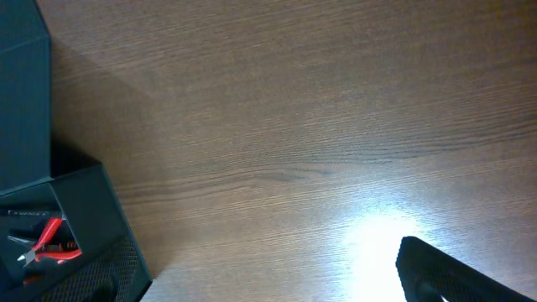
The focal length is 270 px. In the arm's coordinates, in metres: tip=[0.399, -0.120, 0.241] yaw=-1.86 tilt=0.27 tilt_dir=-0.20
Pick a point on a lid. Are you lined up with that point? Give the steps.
Lid: at (25, 41)
Where the gripper would land: (272, 146)
Error right in the picture ~ -0.307 m
Error up in the picture ~ 0.129 m
Picture right, in the arm's axes = (cos(yaw), sin(yaw)) = (cos(-1.86), sin(-1.86)) = (-0.285, -0.958)
Picture up, in the arm's axes = (-sin(yaw), cos(yaw)) = (0.958, -0.285)
Move = error right * picture right + error up * picture up = -0.307 * (-0.285, -0.958) + 0.129 * (0.958, -0.285) = (0.211, 0.257) m
New position = tip + move = (0.399, -0.120) + (0.211, 0.257) = (0.610, 0.137) m
Distance to move = sqrt(0.211**2 + 0.257**2) = 0.333 m
Lined up (within 0.02 m)? 0.333 >= 0.02, so no
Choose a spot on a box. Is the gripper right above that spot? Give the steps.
Box: at (53, 179)
Where the gripper would land: (272, 146)
Error right in the picture ~ -0.224 m
Error up in the picture ~ -0.024 m
Picture right, in the arm's axes = (cos(yaw), sin(yaw)) = (cos(-1.86), sin(-1.86)) = (-0.285, -0.958)
Picture up, in the arm's axes = (-sin(yaw), cos(yaw)) = (0.958, -0.285)
Move = error right * picture right + error up * picture up = -0.224 * (-0.285, -0.958) + (-0.024) * (0.958, -0.285) = (0.041, 0.221) m
New position = tip + move = (0.399, -0.120) + (0.041, 0.221) = (0.440, 0.101) m
Distance to move = sqrt(0.041**2 + 0.221**2) = 0.225 m
Lined up (within 0.02 m)? 0.225 >= 0.02, so no
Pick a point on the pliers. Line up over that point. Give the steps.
Pliers: at (53, 226)
Where the gripper would land: (272, 146)
Error right in the picture ~ -0.290 m
Error up in the picture ~ -0.107 m
Picture right, in the arm's axes = (cos(yaw), sin(yaw)) = (cos(-1.86), sin(-1.86)) = (-0.285, -0.958)
Picture up, in the arm's axes = (-sin(yaw), cos(yaw)) = (0.958, -0.285)
Move = error right * picture right + error up * picture up = -0.290 * (-0.285, -0.958) + (-0.107) * (0.958, -0.285) = (-0.020, 0.308) m
New position = tip + move = (0.399, -0.120) + (-0.020, 0.308) = (0.379, 0.188) m
Distance to move = sqrt((-0.020)**2 + 0.308**2) = 0.309 m
Lined up already (within 0.02 m)? 0.309 >= 0.02, so no
